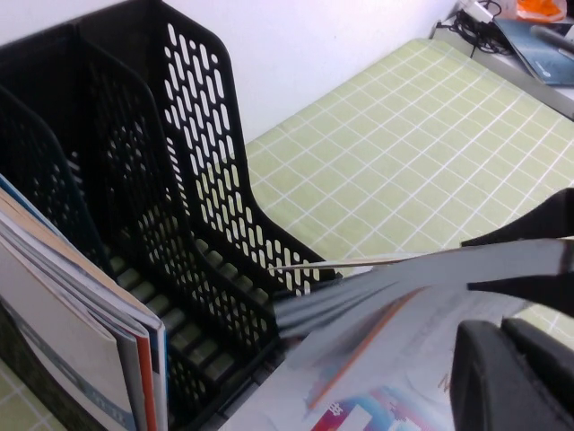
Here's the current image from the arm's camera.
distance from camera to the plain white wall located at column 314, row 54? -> Roughly 780 mm from the viewpoint.
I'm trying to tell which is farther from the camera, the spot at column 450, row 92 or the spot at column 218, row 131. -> The spot at column 450, row 92, it's more distant.
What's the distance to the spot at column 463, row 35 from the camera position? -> It's 1130 mm away.
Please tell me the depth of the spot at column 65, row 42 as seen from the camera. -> About 418 mm.
